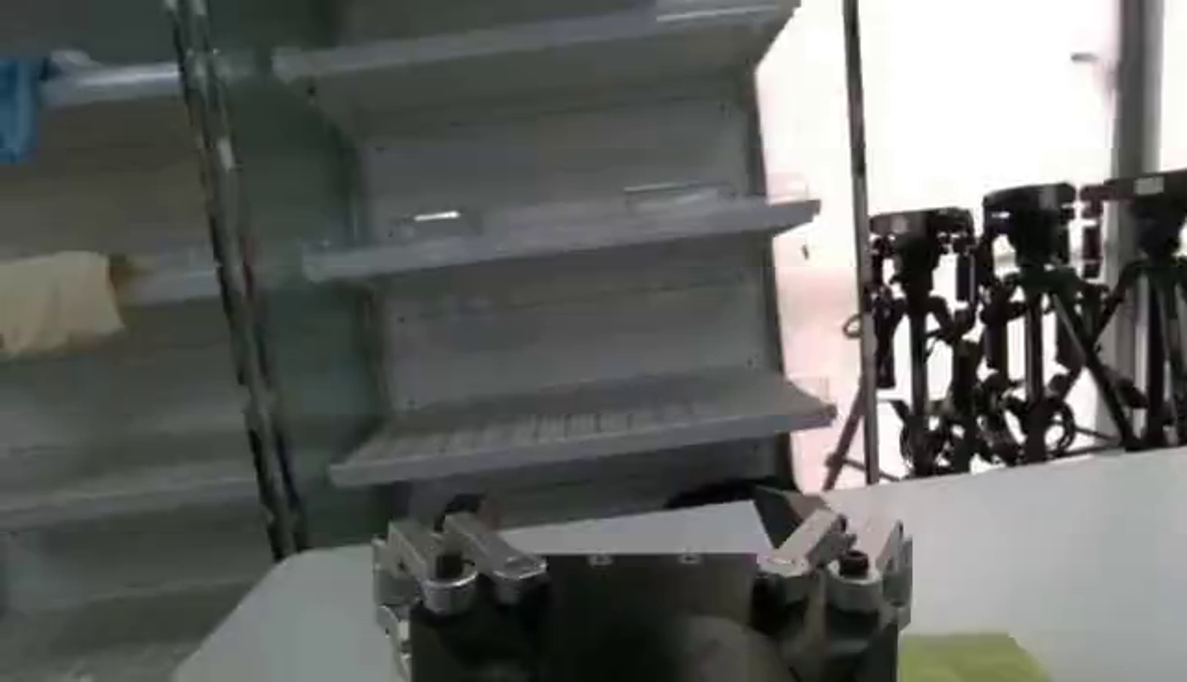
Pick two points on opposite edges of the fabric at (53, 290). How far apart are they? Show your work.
Real span ≈ 15.1 cm
Endpoints: (48, 257), (63, 346)
Apparent span = √((63 − 48)² + (346 − 257)²) = 90 px
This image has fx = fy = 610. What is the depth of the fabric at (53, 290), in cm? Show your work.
Depth = focal length × real span / apparent span = 610 × 15.1 / 90 = 102.3 cm
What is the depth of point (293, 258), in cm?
106.7
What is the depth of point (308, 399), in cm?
106.2
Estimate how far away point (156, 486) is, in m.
1.081
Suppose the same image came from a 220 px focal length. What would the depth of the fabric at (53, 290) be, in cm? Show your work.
Depth = focal length × real span / apparent span = 220 × 15.1 / 90 = 36.9 cm
